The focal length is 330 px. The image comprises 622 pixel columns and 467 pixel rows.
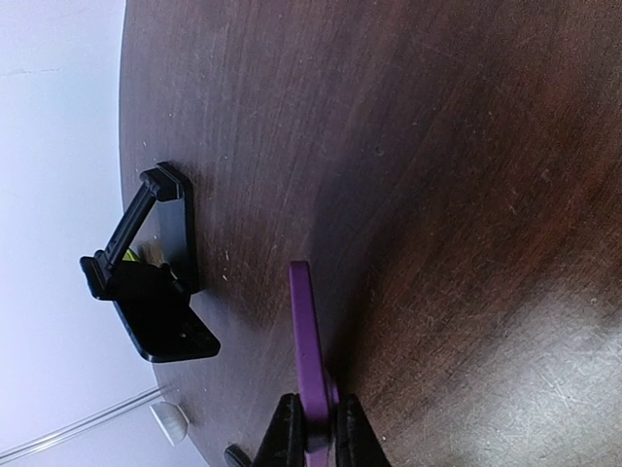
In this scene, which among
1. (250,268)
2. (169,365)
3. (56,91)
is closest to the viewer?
(250,268)

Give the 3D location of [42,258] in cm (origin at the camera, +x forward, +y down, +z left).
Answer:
(43.2, 4.6, 47.3)

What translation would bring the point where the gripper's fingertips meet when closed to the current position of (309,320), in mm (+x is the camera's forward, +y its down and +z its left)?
(5, -28, 4)

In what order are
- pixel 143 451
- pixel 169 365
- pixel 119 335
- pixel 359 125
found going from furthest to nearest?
pixel 143 451 > pixel 119 335 > pixel 169 365 > pixel 359 125

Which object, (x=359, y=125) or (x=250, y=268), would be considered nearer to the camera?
(x=359, y=125)

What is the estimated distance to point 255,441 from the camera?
1.084 feet

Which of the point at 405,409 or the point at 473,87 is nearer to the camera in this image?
the point at 473,87

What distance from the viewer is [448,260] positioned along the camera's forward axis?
11.0 cm

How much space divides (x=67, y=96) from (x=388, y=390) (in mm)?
493

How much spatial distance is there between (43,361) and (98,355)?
0.150 meters

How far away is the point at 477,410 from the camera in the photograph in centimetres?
11.4

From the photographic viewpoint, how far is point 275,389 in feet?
0.790

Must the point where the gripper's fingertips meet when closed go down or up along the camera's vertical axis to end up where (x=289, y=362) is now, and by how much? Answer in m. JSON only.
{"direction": "down", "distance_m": 0.034}

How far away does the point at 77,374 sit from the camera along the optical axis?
0.631m

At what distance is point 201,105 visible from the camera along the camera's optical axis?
205 millimetres

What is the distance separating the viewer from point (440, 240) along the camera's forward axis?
11.1cm

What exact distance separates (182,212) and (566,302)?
0.255 metres

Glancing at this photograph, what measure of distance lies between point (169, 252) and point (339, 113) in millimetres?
245

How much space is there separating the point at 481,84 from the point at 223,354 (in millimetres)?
309

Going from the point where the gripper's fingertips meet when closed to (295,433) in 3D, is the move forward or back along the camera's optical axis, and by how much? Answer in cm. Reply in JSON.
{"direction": "back", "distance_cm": 2.3}

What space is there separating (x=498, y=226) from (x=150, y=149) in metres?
0.323

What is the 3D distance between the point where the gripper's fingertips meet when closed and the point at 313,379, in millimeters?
16

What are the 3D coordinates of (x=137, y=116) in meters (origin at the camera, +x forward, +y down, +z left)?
(0.318, -0.130, 0.201)

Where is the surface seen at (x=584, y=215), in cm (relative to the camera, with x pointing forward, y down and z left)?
(7.3, -0.5, -7.7)

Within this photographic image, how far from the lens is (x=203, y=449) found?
682mm

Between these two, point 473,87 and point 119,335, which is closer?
point 473,87

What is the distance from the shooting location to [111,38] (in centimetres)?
32.9
